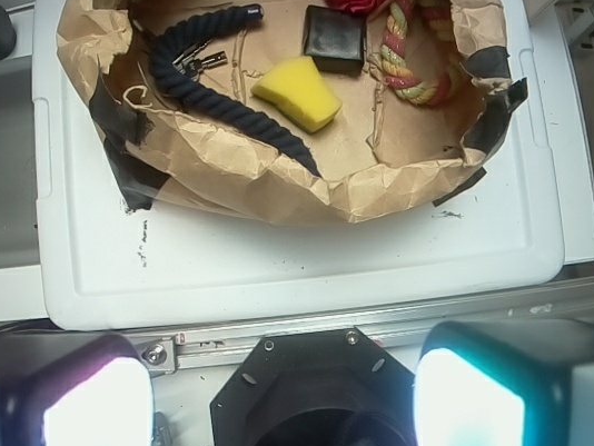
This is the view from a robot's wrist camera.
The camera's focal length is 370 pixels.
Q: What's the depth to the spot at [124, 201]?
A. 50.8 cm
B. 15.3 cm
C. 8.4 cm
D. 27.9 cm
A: D. 27.9 cm
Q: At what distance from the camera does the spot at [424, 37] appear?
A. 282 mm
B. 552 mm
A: A. 282 mm
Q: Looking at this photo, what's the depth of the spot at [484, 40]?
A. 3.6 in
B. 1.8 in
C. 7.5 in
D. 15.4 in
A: C. 7.5 in
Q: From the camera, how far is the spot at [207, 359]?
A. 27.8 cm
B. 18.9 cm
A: A. 27.8 cm
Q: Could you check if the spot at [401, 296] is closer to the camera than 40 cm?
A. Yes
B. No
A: A. Yes
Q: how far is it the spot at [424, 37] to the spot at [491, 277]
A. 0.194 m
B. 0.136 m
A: A. 0.194 m
